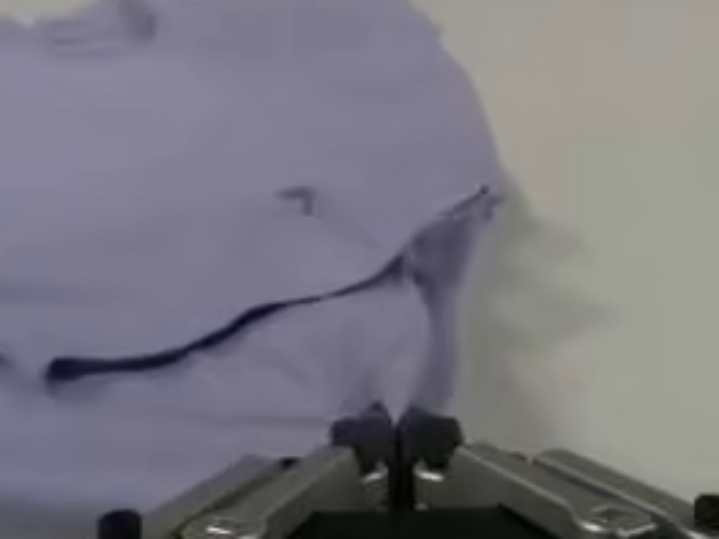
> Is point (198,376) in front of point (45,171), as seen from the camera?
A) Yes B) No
A
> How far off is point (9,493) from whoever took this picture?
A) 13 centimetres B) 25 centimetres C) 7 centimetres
B
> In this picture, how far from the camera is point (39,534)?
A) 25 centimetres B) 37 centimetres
A
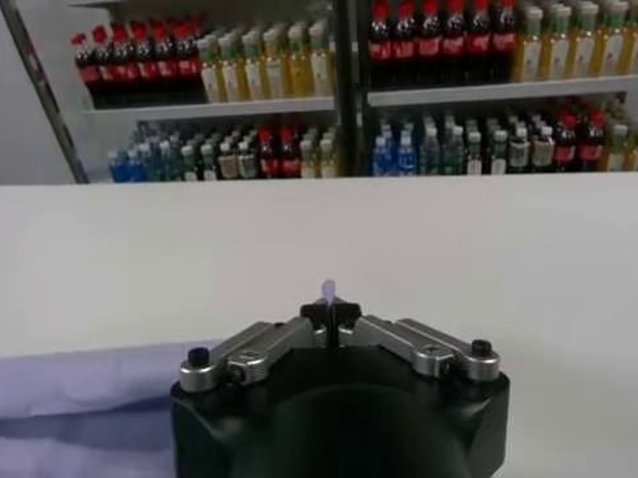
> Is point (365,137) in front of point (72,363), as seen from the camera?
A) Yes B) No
B
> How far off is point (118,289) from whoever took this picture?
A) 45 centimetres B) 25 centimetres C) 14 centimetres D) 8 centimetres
A
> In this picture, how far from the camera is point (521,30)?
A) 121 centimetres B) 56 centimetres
A
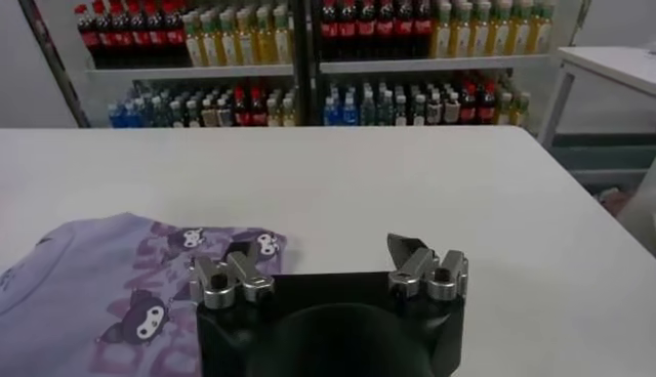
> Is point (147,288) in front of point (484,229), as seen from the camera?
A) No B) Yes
B
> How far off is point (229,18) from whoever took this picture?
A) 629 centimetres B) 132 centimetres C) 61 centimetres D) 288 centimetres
B
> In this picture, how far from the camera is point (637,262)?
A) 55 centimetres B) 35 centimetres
B
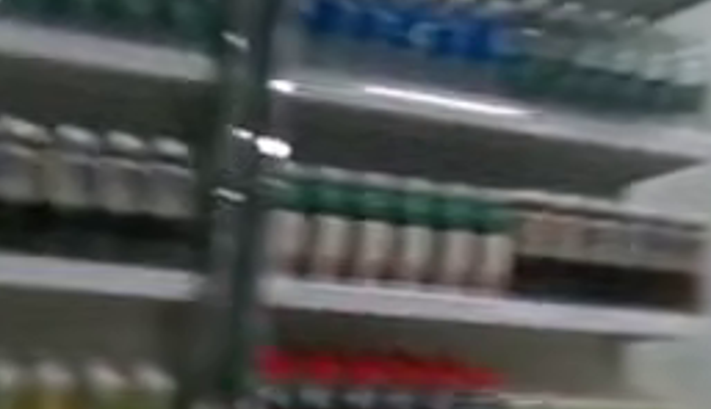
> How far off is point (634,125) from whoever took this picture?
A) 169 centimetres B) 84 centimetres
A
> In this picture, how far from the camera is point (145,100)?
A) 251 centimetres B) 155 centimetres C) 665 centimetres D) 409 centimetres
B
